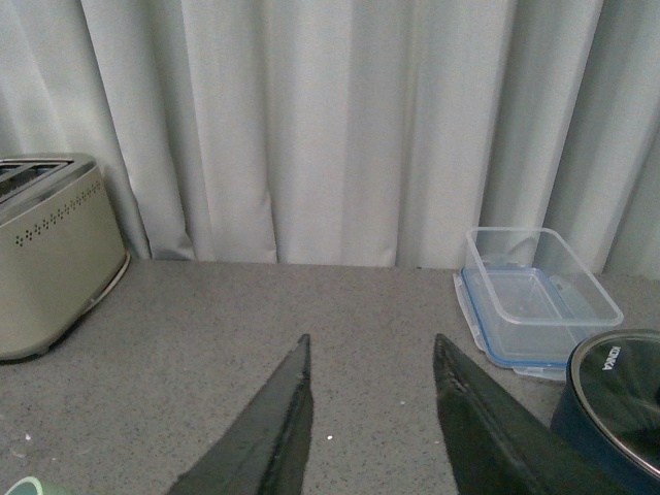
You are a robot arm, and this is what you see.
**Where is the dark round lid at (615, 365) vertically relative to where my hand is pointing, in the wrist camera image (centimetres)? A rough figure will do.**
Down 22 cm

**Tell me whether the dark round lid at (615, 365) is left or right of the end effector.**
Right

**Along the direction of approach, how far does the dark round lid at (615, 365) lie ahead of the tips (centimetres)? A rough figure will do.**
Approx. 21 cm

